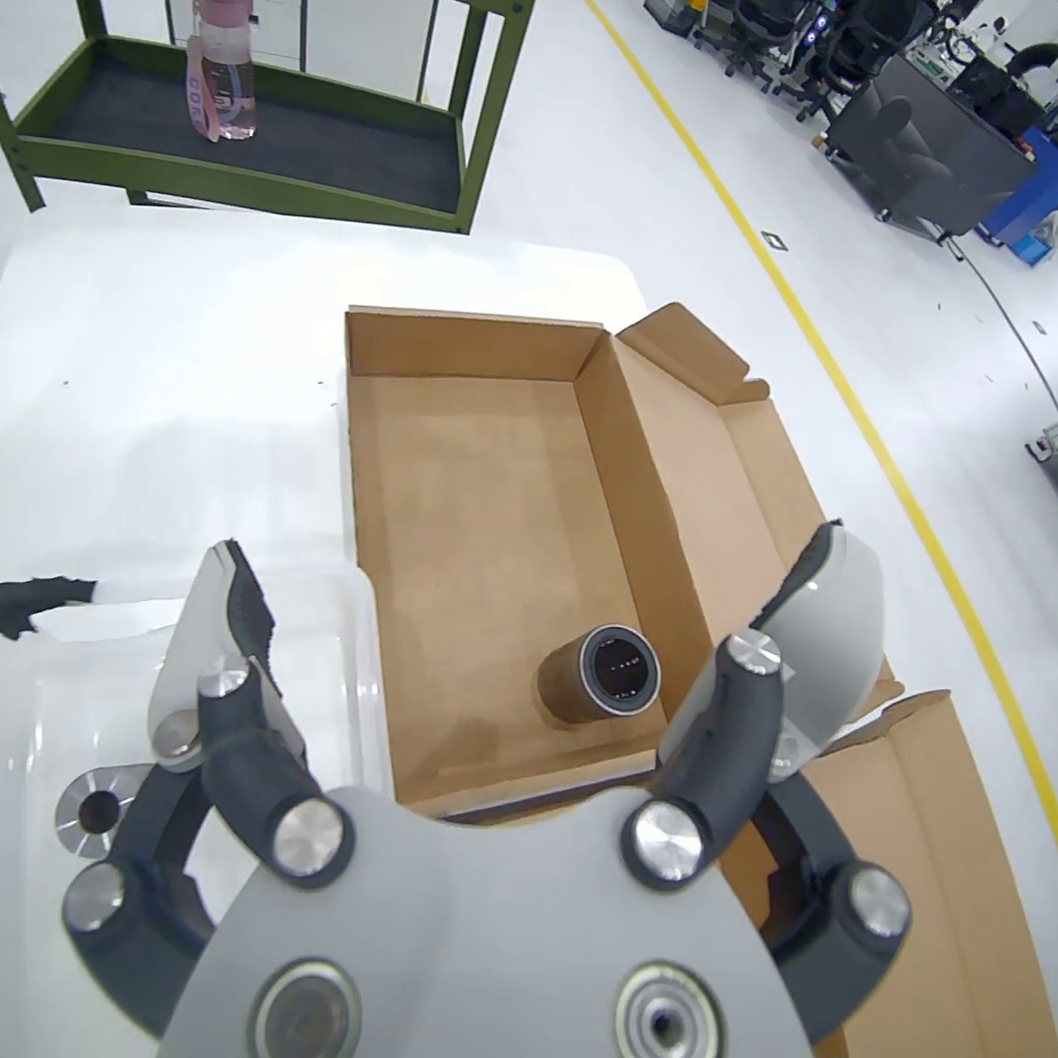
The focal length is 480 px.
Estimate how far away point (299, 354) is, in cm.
38.8
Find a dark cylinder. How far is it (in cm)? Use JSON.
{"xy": [603, 673], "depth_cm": 28.8}
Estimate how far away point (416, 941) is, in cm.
4.9
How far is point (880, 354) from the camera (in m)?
1.849
